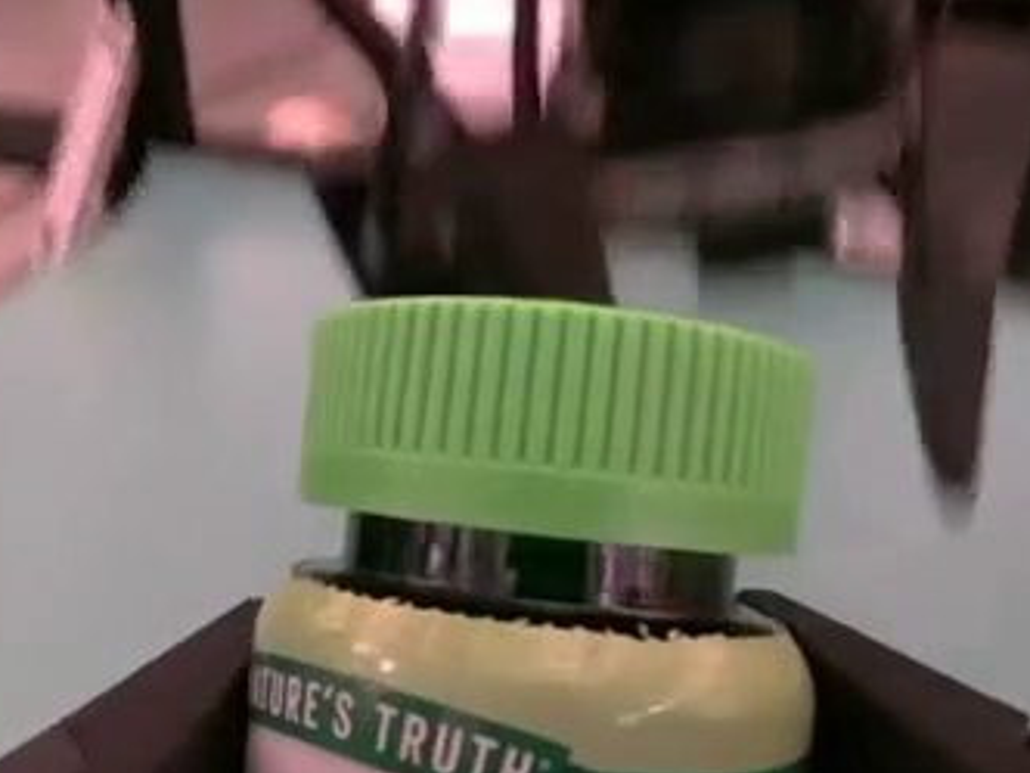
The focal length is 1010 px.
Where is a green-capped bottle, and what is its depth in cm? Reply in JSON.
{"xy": [553, 709], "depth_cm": 6.8}
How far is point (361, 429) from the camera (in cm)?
8.1
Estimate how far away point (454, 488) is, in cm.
7.6
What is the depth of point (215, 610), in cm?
32.2
